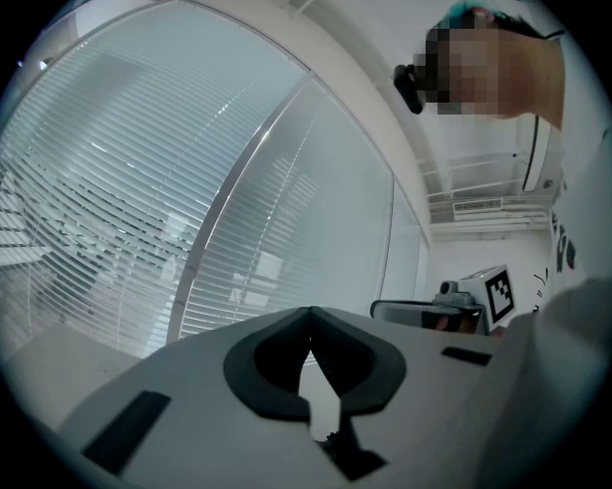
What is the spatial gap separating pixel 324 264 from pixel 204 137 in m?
0.662

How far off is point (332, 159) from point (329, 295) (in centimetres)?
69.2

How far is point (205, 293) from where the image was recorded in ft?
1.251

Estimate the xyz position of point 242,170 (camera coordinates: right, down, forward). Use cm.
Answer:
(-21.2, -24.4, 44.8)

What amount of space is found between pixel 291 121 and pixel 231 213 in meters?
0.513

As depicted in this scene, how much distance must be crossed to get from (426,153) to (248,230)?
295.5 centimetres

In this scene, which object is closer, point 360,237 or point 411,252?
point 360,237

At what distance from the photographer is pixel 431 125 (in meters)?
1.321

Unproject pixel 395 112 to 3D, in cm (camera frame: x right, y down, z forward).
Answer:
(124.8, -186.8, 147.9)

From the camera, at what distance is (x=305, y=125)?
0.614m

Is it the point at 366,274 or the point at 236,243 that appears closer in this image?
the point at 236,243

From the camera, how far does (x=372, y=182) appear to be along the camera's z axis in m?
0.967

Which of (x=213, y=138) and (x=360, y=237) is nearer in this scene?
(x=213, y=138)

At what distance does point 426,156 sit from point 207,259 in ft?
10.301

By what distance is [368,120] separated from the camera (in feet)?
3.317

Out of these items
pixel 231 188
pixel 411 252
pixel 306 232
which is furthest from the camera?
pixel 411 252

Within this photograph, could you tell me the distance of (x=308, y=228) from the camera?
0.618m

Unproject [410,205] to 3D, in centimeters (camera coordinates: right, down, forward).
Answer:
(125.1, -46.3, 154.8)

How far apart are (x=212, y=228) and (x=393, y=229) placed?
1.260 metres

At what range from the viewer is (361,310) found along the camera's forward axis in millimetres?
852

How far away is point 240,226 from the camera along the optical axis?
451 mm

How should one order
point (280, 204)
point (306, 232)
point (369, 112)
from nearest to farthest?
point (280, 204) < point (306, 232) < point (369, 112)

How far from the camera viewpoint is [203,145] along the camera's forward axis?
0.363 m
